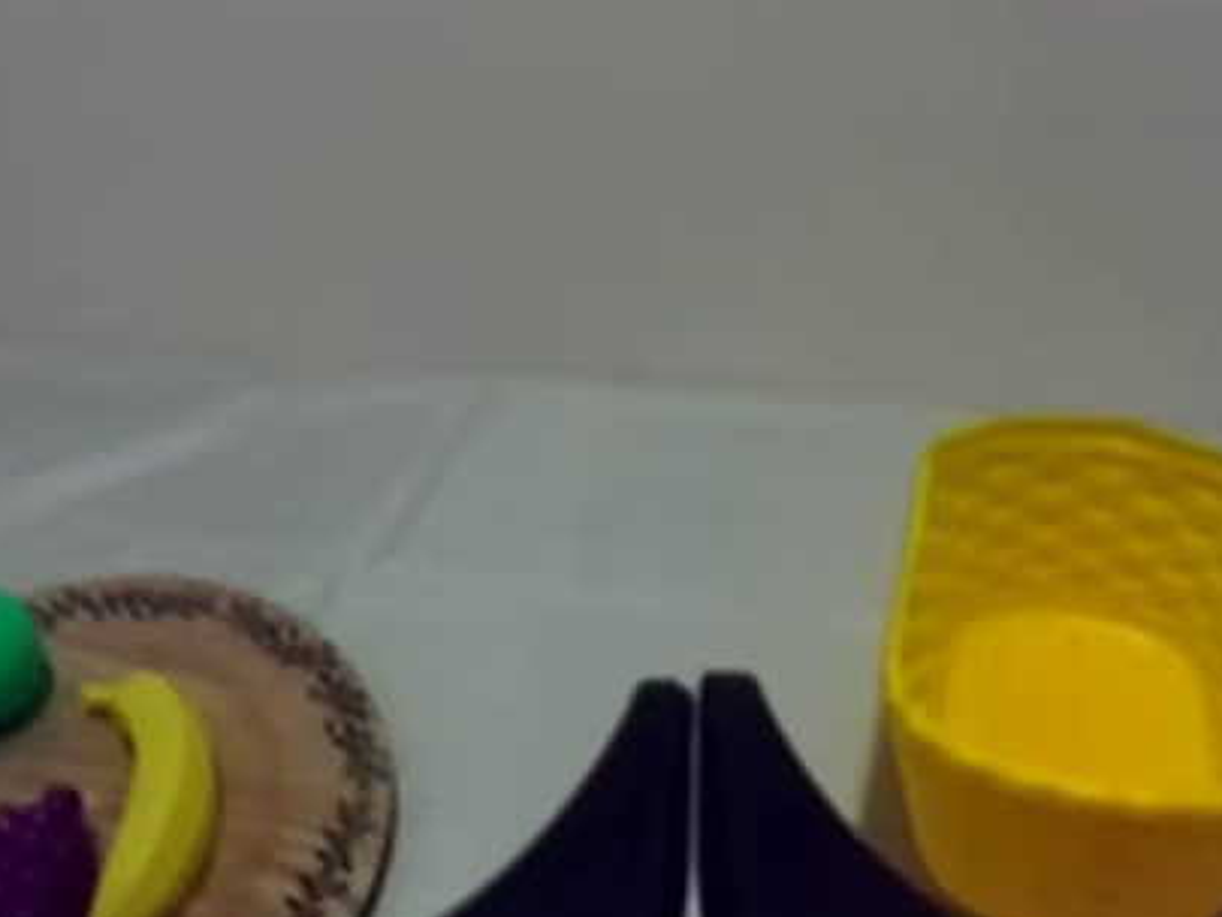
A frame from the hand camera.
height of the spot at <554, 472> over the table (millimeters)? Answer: 0 mm.
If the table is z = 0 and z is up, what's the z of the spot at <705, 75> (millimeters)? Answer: 196 mm.
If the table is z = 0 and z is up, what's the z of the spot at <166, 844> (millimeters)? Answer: 31 mm.
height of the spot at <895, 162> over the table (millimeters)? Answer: 152 mm.
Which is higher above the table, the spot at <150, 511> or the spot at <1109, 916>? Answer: The spot at <1109, 916>.
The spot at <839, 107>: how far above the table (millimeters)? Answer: 182 mm.
